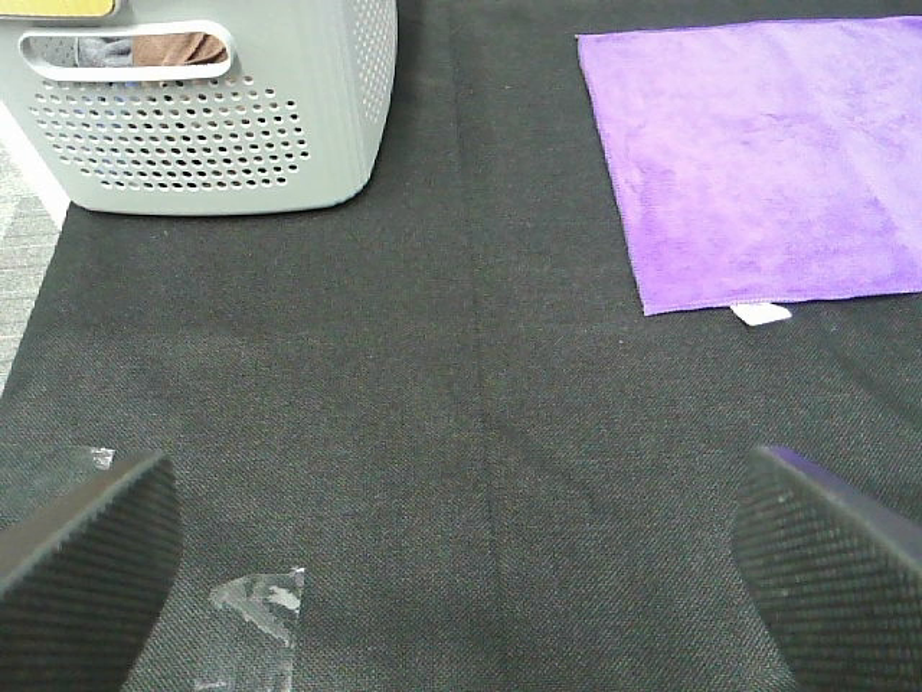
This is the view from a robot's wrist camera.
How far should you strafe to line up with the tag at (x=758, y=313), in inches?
6.1in to the right.

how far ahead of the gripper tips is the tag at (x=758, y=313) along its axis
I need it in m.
Approximately 0.234m.

